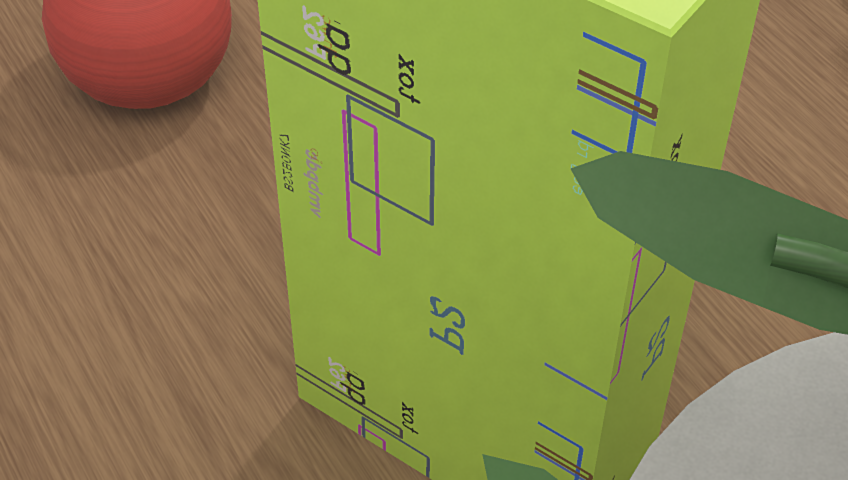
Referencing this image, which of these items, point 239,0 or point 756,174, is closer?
point 756,174

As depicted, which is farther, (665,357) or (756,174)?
(756,174)

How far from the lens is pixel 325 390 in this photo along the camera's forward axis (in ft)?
1.277

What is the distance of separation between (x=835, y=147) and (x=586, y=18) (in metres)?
0.249

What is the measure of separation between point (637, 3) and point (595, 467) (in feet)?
0.429

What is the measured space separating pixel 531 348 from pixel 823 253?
5.95 inches

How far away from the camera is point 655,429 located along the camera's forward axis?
37.0 cm

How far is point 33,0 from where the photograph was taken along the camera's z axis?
513 mm

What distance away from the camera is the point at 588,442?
326 millimetres

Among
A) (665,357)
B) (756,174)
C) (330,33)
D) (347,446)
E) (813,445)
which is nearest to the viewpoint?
(813,445)

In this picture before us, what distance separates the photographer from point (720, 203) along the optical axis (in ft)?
0.559

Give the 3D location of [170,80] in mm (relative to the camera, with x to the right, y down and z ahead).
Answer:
(-79, -50, 450)

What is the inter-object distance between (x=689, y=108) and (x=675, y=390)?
0.160m

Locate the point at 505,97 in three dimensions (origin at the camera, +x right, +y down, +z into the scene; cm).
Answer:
(1.5, -2.6, 26.7)

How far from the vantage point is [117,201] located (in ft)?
1.477

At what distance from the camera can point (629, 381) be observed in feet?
1.051

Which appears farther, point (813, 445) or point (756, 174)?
point (756, 174)

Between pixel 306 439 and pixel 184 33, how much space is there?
13.4 cm

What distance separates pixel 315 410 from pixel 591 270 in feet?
0.450

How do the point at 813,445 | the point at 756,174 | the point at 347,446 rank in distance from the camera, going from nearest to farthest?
the point at 813,445, the point at 347,446, the point at 756,174

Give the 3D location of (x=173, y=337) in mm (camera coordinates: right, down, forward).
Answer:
(-72, 28, 416)

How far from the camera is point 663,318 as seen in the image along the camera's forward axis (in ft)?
1.049

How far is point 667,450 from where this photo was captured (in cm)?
25.0
